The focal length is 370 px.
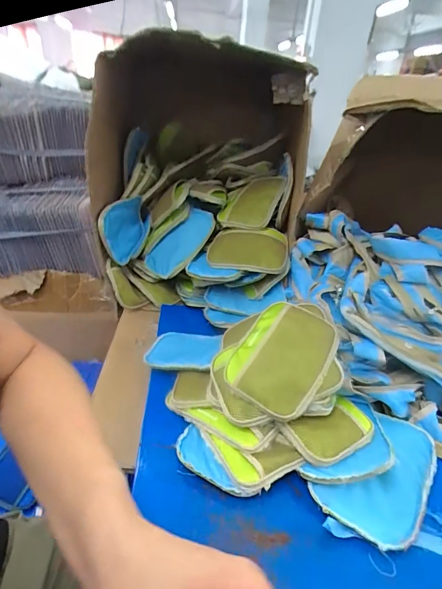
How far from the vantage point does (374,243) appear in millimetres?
761

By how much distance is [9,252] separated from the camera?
1.063 m

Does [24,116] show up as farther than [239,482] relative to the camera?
Yes

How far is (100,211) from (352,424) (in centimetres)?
65.6

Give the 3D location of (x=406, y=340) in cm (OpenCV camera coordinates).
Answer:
(31.6, 7.8, 63.4)

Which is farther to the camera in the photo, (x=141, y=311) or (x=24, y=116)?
(x=24, y=116)

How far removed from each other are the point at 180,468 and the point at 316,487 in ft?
0.626

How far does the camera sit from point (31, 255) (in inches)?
42.36

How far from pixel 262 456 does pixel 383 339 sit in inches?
11.17

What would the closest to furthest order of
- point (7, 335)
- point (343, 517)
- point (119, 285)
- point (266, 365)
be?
point (7, 335), point (343, 517), point (266, 365), point (119, 285)

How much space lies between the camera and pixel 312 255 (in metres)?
0.830

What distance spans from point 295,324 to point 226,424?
0.638 ft

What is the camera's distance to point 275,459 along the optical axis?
20.64 inches

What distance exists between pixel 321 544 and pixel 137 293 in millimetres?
631

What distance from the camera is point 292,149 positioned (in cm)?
95.6

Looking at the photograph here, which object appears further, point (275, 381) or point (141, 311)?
point (141, 311)

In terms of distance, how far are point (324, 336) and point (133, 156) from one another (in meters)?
0.721

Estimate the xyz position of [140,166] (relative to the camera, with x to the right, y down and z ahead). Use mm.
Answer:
(-204, -325, 944)

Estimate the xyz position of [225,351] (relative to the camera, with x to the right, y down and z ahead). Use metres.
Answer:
(0.008, 0.095, 0.618)

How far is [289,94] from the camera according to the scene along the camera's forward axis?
30.59 inches

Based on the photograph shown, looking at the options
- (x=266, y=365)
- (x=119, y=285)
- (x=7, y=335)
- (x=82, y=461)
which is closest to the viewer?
(x=82, y=461)

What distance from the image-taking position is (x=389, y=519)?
0.478 meters

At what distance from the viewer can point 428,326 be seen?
68.3cm
